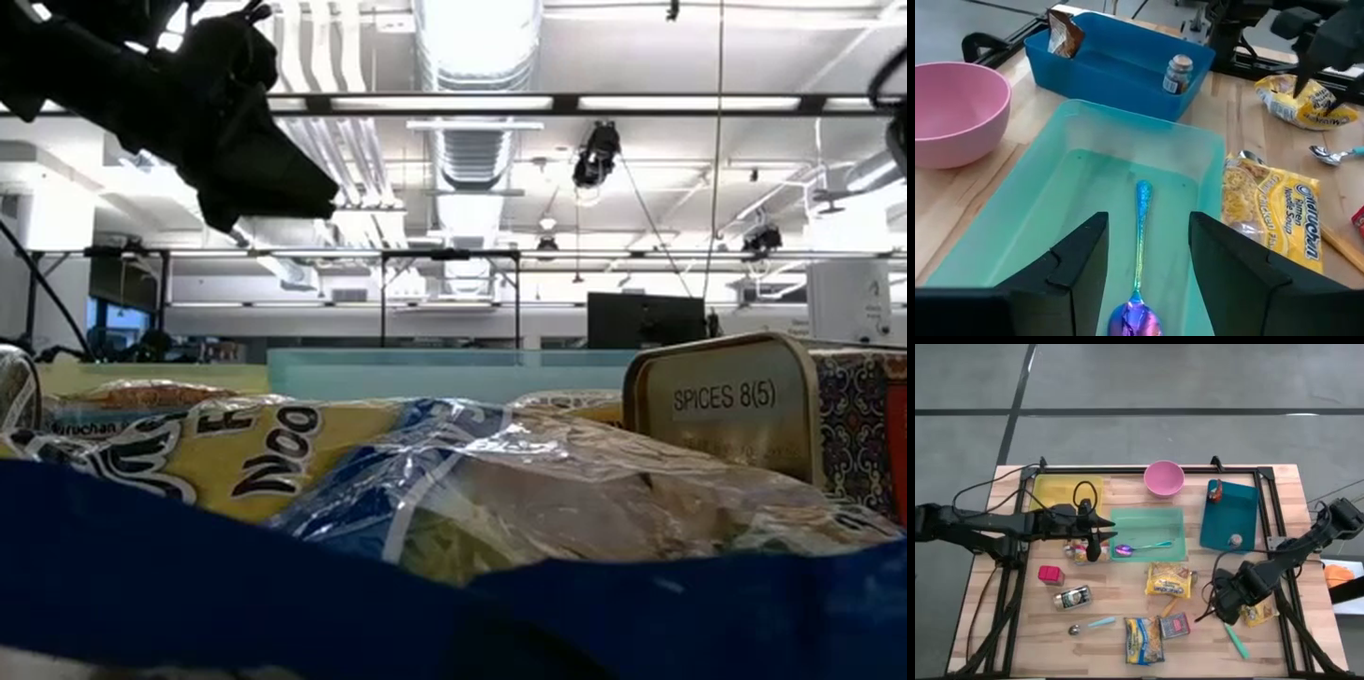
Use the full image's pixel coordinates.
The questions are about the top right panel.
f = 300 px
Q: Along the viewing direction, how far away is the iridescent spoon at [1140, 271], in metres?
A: about 0.280 m
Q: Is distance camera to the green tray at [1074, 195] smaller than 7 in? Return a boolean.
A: false
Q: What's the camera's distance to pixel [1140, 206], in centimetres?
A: about 32.8 cm
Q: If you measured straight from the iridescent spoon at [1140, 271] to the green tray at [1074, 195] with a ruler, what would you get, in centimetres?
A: about 11.1 cm
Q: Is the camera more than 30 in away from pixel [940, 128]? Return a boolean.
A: false
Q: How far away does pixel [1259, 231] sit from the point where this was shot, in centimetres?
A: about 28.5 cm
